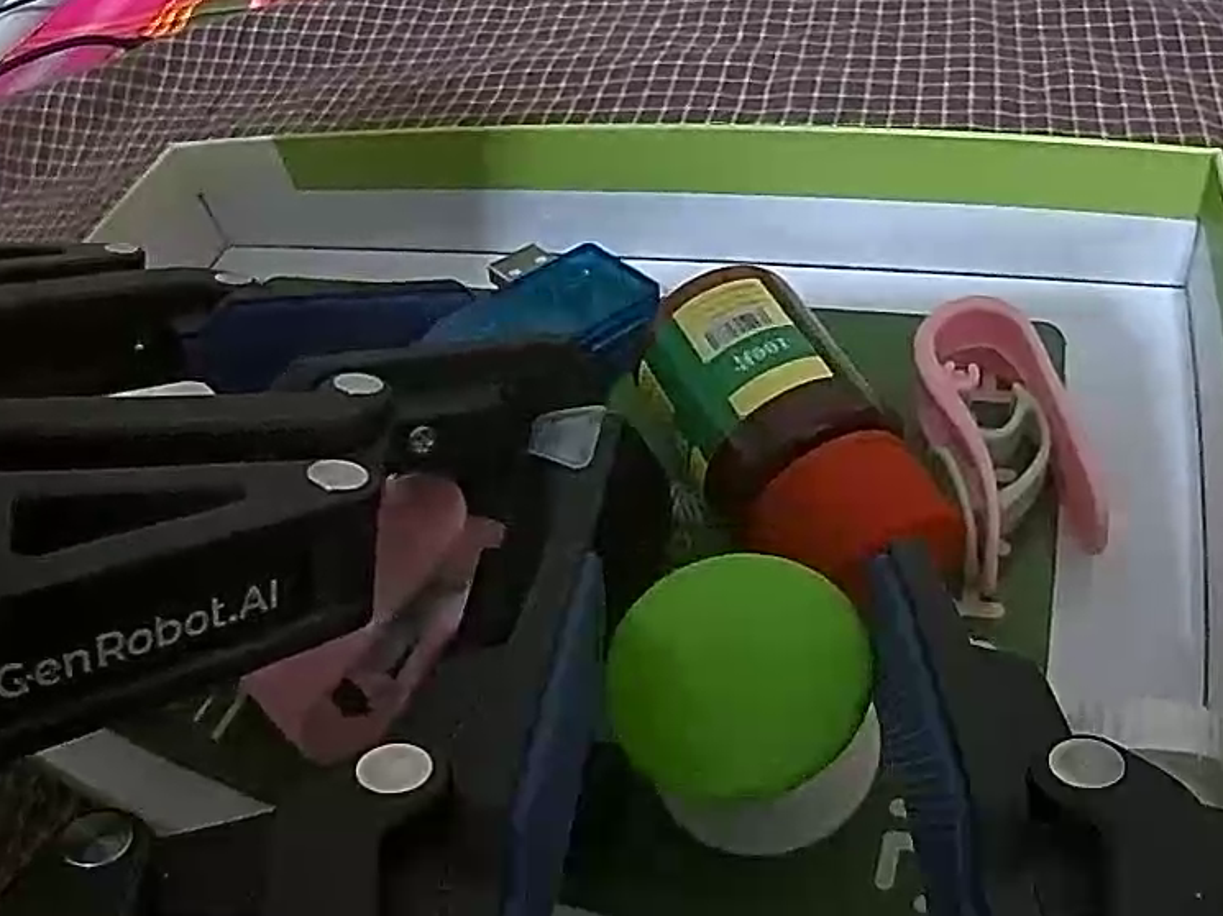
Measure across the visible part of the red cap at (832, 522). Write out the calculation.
Actual span ~ 2.9 cm
Edges: (743, 544), (944, 495)
Span in pixels = sqrt((944 - 743)**2 + (544 - 495)**2) = 207 px
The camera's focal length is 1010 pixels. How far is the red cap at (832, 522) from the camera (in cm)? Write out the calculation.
Distance from the camera = focal length * actual span / span in pixels = 1010 * 2.9 / 207 = 14.1 cm
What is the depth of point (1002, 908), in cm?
6.6
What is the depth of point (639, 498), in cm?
14.8
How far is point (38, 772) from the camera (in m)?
0.15
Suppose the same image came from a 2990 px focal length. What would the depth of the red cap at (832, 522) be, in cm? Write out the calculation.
Distance from the camera = focal length * actual span / span in pixels = 2990 * 2.9 / 207 = 41.9 cm
